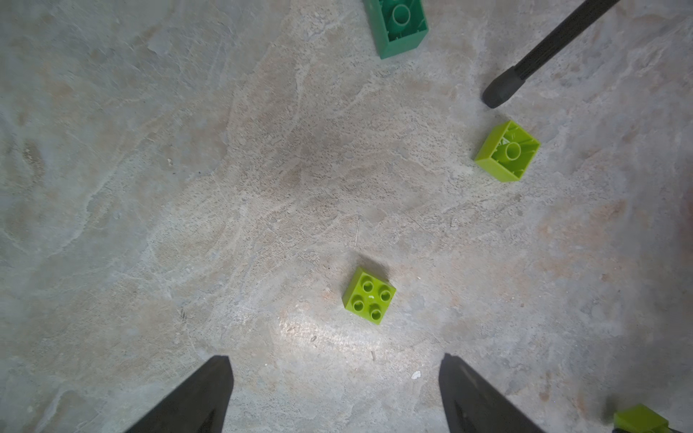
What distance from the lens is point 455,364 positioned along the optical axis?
0.274 ft

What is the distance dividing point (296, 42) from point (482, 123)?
15.6 centimetres

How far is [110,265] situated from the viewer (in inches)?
7.15

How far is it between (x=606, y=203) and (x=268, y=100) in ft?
0.987

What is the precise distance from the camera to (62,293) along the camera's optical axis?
18.0cm

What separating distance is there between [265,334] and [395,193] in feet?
0.496

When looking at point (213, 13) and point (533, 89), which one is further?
point (533, 89)

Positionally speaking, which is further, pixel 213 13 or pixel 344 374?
pixel 344 374

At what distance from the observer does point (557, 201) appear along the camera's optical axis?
21.1 cm

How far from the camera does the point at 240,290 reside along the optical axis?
0.193 meters

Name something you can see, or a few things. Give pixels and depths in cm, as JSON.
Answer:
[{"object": "dark green brick", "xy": [399, 26], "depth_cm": 16.5}, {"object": "lime brick", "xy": [369, 295], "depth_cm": 18.5}]

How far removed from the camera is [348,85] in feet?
0.603

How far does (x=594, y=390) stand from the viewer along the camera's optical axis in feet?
0.784

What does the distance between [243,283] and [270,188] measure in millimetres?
73

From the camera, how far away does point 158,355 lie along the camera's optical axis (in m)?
0.192

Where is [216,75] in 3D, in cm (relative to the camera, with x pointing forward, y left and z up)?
(17.4, 8.7, 10.3)

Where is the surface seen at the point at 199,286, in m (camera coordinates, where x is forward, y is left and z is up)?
(0.189, 0.108, -0.043)
